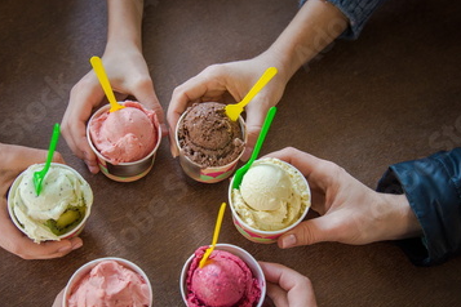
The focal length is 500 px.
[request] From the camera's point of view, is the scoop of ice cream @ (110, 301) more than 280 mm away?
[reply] Yep
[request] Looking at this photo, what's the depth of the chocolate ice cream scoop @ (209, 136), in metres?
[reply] It's about 0.492 m away.
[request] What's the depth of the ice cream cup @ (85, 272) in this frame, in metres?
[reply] It's about 0.453 m away.
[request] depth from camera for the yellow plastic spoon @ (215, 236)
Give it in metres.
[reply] Looks like 0.435 m.
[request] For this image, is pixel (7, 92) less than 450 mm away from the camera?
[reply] Nope
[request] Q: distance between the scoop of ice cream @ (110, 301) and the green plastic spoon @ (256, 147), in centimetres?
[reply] My estimate is 18.9 cm.
